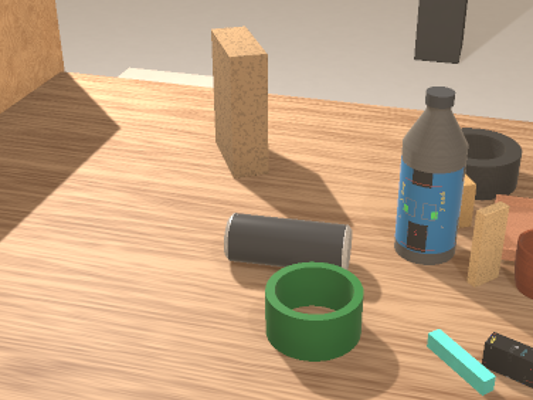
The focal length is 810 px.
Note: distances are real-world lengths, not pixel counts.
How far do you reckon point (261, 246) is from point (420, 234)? 0.173 m.
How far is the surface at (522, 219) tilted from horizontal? 0 degrees.
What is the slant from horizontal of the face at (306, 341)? 90 degrees.
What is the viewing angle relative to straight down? 60 degrees.
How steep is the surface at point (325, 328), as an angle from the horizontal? 90 degrees.
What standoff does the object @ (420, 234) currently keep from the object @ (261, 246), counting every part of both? 0.054 m.
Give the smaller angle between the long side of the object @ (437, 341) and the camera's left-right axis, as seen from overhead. 61 degrees.
